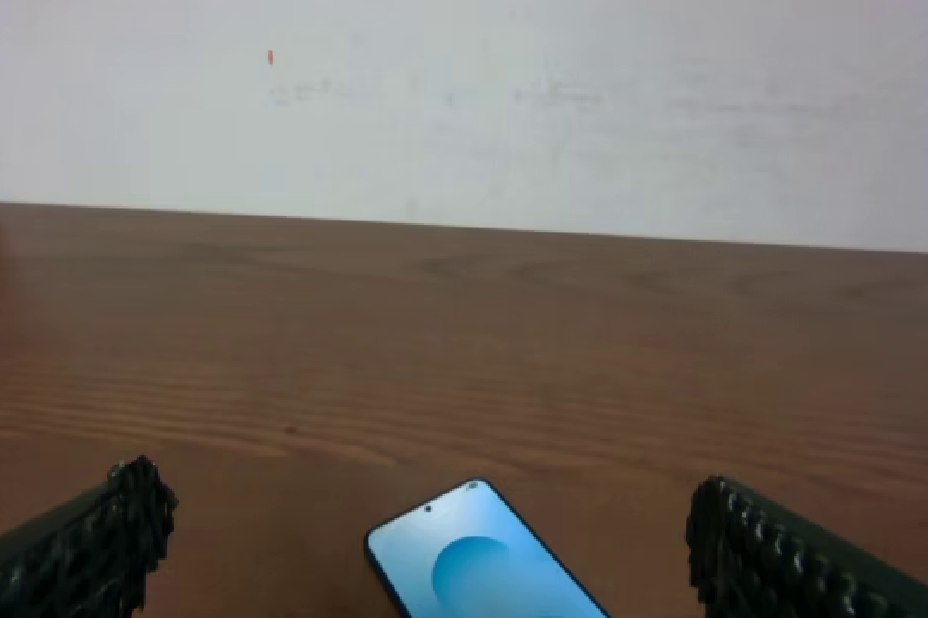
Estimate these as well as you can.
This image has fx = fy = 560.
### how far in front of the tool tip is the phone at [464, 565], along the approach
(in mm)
That'd be 109 millimetres.

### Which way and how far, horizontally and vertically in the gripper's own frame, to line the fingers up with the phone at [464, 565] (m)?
Move the gripper 0.018 metres to the right and 0.148 metres down.

